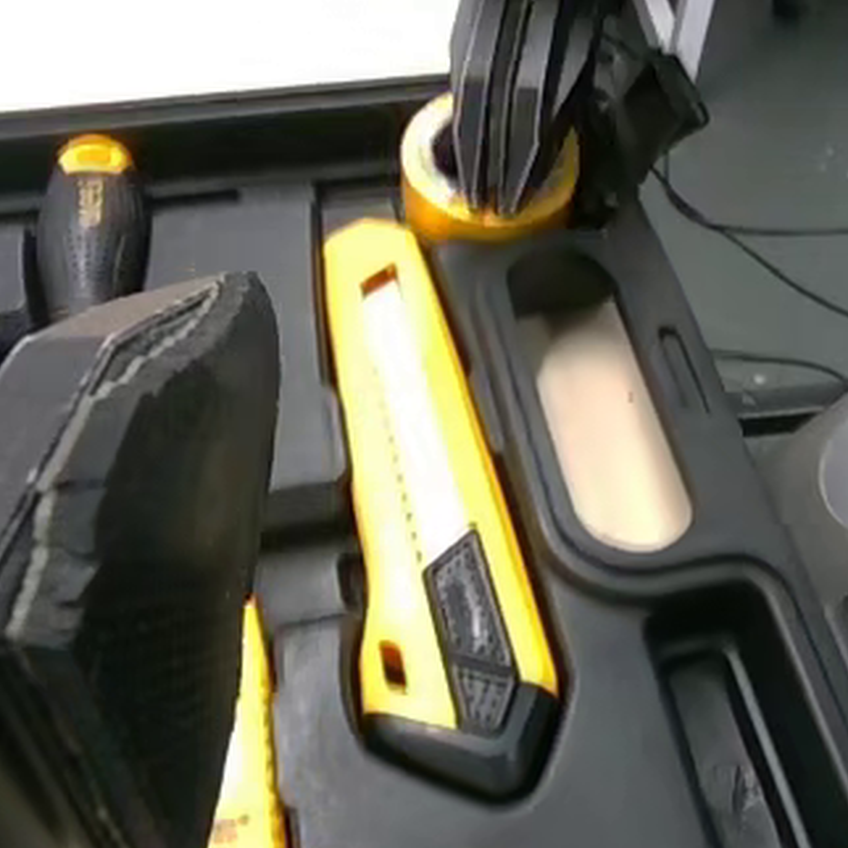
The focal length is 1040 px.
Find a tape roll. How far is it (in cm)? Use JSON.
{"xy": [435, 212], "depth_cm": 25.4}
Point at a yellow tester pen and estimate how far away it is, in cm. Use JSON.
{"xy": [454, 659], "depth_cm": 19.4}
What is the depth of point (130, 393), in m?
0.065
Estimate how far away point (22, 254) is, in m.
0.241
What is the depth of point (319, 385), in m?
0.229
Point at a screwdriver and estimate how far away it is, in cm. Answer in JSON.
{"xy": [90, 227], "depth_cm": 24.1}
